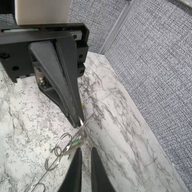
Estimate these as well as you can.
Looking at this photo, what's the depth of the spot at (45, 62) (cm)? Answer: I'd say 9.4 centimetres.
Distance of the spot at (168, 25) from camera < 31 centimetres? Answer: no
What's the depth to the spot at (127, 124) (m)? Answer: Roughly 0.548 metres from the viewpoint.
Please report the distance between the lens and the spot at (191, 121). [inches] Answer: Close to 20.8 inches.
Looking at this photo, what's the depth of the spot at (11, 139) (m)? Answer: The spot at (11, 139) sits about 0.280 metres away.
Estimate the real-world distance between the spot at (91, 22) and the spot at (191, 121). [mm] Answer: I get 763 millimetres.
